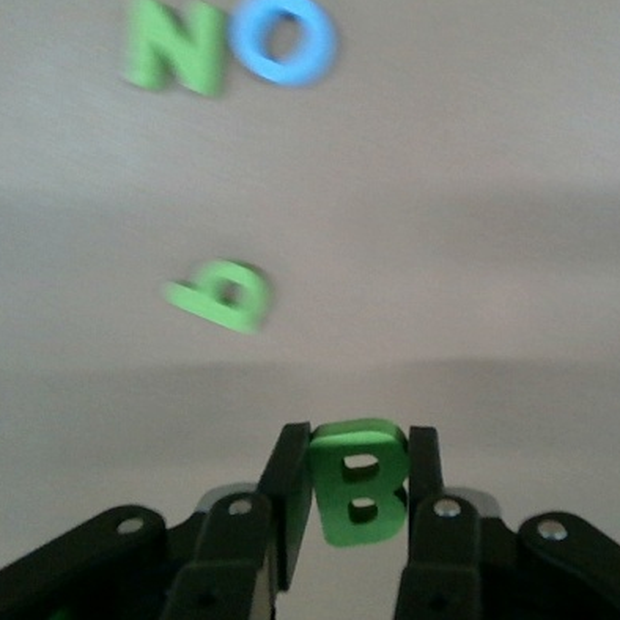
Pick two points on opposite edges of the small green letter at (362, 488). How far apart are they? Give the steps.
Real span ≈ 3.1 cm
Opposite edges: (353, 420), (370, 542)
Span in pixels = √((370 − 353)² + (542 − 420)²) = 123 px
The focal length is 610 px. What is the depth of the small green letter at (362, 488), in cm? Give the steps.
Depth = focal length × real span / span in pixels = 610 × 3.1 / 123 = 15.4 cm
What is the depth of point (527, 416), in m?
0.242
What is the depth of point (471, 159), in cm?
23.0
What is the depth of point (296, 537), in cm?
13.5
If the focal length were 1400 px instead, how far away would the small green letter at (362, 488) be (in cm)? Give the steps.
Depth = focal length × real span / span in pixels = 1400 × 3.1 / 123 = 35.3 cm
